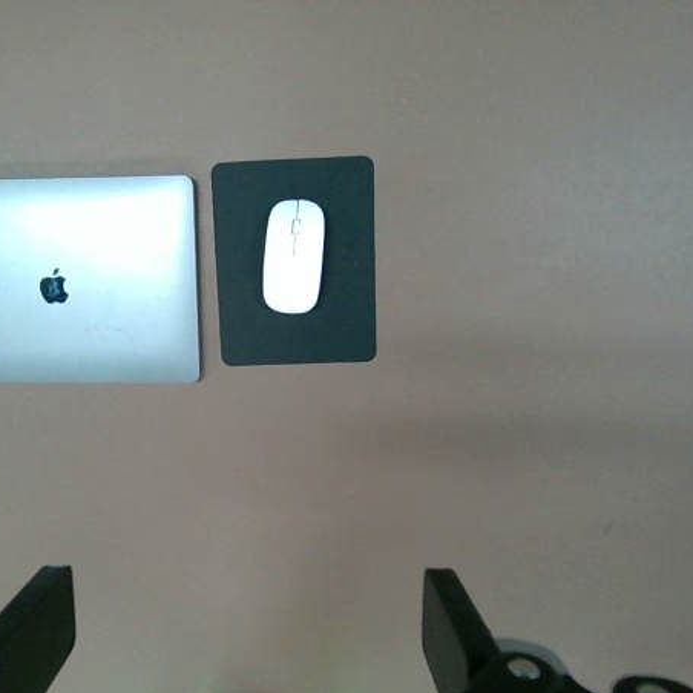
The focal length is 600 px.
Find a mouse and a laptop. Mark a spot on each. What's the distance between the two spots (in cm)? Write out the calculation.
Mouse: at (296, 223), depth: about 59.0 cm
Laptop: at (51, 279), depth: about 62.0 cm
Difference in the image plane: about 26.1 cm
Depth difference = 62.0 - 59.0 = 3.0 cm
Total distance = sqrt(difference in the image plane^2 + depth difference^2) = sqrt(26.1^2 + 3.0^2) = 26.3 cm
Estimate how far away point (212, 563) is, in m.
0.68
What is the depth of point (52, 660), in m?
0.14
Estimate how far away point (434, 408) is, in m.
0.64
